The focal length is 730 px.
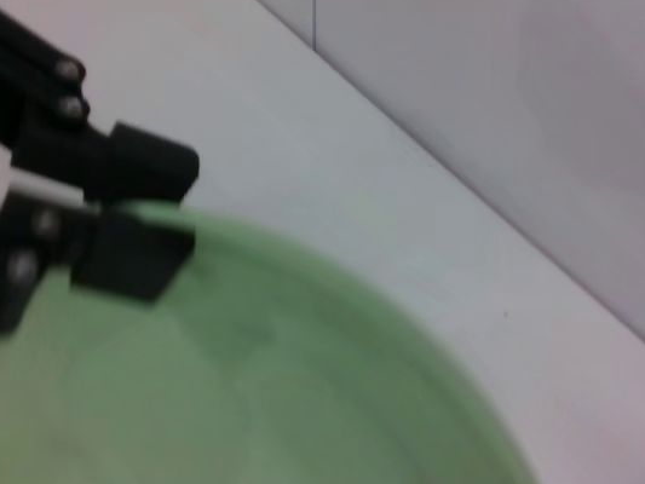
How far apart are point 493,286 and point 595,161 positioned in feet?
0.31

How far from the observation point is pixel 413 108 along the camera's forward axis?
0.51 m

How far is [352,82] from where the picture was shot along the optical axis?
1.871ft

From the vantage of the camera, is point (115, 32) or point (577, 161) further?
point (115, 32)

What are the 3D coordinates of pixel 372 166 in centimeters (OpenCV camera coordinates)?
(3.4, -5.3, 50.6)

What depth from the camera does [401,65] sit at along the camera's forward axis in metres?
0.50

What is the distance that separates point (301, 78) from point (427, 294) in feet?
0.73

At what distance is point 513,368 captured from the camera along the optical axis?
404 mm

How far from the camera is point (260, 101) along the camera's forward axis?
551 mm

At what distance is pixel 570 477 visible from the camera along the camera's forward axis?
0.37m

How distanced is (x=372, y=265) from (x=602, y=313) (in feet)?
0.45

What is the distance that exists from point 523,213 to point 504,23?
12.2 cm

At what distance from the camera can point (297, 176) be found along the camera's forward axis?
1.638 ft

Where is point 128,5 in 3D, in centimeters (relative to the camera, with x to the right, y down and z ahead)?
(-16.6, -20.3, 63.1)

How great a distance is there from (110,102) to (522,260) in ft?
1.04

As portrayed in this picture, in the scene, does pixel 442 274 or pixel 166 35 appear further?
pixel 166 35

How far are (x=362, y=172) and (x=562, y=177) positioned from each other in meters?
0.14

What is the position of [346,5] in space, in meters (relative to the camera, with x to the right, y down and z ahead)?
(0.017, -0.171, 0.526)

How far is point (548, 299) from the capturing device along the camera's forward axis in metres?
0.43

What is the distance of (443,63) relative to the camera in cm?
46.3
